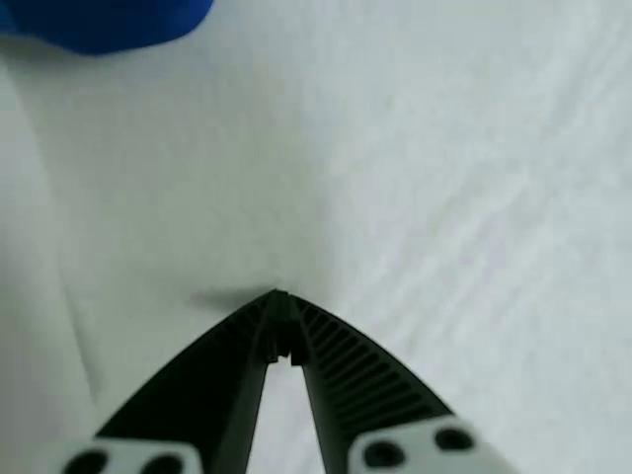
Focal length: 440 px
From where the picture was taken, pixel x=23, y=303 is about 12.4 centimetres away.
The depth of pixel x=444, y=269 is 12.6 centimetres.
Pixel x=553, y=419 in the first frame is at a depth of 13.4 centimetres.
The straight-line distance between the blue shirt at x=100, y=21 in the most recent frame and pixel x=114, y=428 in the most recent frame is 8.7 centimetres.
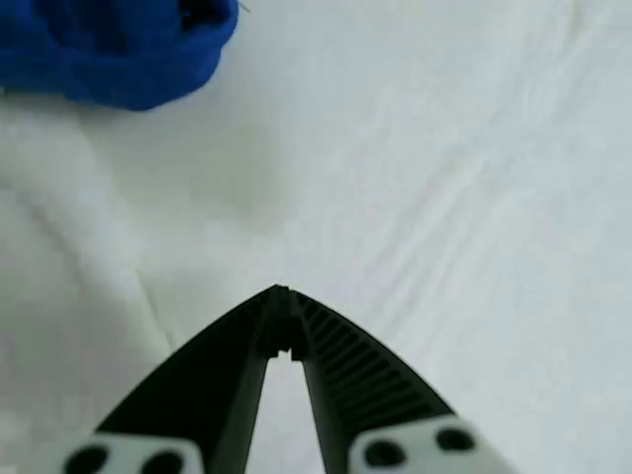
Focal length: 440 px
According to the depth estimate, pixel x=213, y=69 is 13.6 centimetres from the camera.
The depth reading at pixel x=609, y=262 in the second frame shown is 15.2 centimetres.
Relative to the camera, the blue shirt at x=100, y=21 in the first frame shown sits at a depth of 10.2 centimetres.
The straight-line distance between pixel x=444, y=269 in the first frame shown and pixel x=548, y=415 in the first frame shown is 5.6 centimetres.
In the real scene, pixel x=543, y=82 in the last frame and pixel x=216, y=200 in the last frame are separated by 11.1 centimetres, point to point.
